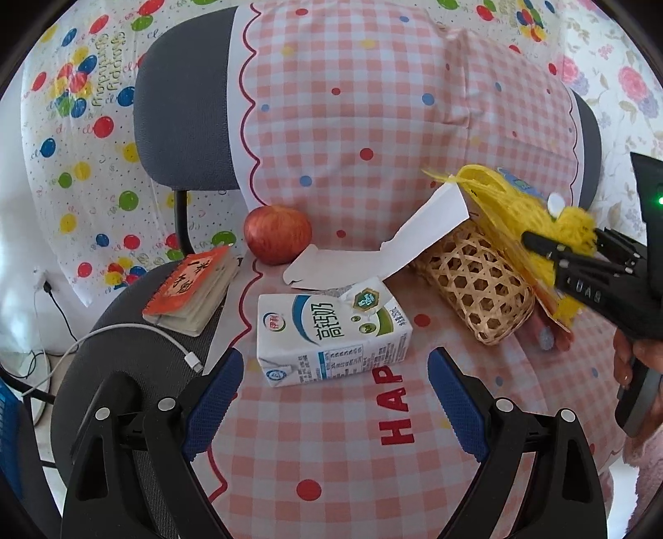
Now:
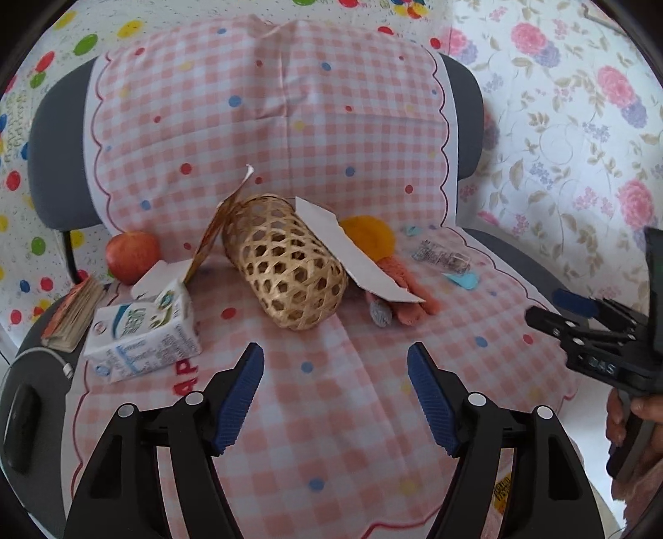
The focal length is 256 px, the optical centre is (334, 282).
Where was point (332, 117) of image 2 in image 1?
[503, 139]
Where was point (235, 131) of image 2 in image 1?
[425, 130]
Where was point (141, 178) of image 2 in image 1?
[307, 151]
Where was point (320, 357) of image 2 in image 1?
[506, 372]
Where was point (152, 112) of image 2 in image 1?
[329, 82]
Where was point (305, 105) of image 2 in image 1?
[483, 122]
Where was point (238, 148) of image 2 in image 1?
[424, 148]
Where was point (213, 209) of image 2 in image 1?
[384, 203]
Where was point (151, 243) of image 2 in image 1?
[306, 224]
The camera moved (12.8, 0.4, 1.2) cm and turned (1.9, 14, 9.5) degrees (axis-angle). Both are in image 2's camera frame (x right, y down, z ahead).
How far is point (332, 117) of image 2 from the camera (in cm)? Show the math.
Same point in image 1: (503, 139)
Lens distortion: too large to triangulate
Depth by eye: about 28.6 cm
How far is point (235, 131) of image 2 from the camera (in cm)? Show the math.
Same point in image 1: (425, 130)
Lens distortion: too large to triangulate
Depth by eye: about 24.5 cm
